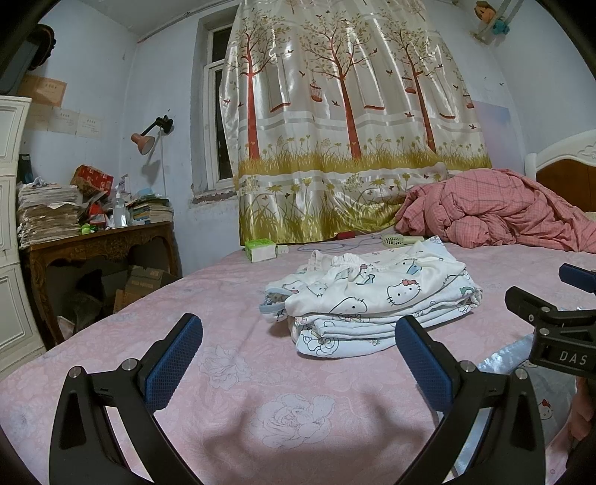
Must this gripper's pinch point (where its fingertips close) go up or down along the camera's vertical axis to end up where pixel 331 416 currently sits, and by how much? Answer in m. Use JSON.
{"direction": "down", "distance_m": 0.114}

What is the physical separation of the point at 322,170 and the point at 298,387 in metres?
0.98

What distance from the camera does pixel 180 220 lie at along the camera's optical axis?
124.1 cm

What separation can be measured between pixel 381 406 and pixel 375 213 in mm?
1004

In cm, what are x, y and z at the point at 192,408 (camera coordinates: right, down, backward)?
(-10.4, 15.9, -16.9)

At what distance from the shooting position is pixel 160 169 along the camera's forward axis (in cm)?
120.6

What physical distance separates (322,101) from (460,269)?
42.32 inches

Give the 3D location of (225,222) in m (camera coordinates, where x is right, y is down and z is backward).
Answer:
(-0.392, -0.144, -1.203)

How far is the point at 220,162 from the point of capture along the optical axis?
1.34m

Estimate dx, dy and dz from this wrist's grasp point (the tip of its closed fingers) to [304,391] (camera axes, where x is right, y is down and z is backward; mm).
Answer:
(8, 110, -69)

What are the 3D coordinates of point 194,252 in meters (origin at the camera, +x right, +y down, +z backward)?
(-0.605, 0.021, -1.260)

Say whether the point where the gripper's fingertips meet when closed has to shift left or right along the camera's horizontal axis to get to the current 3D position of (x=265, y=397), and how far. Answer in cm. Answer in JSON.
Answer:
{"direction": "left", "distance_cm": 3.2}

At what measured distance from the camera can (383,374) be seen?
20.8 centimetres

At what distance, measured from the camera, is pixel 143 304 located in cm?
45.1

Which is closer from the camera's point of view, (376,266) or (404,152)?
(376,266)

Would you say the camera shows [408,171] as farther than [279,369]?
Yes

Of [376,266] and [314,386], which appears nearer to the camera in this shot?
[314,386]

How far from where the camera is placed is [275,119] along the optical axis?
95.1 cm

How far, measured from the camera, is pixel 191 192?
1206 mm

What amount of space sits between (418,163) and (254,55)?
41.78 inches

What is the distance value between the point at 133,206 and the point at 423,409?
1.46 m

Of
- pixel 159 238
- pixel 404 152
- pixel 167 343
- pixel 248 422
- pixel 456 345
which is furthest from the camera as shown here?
pixel 159 238

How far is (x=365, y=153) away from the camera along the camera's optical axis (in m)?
1.00

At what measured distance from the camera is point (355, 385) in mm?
198

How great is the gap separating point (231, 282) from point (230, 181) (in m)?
0.92

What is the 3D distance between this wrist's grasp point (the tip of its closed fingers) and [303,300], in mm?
133

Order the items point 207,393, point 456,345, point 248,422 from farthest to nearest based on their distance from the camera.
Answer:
point 456,345, point 207,393, point 248,422
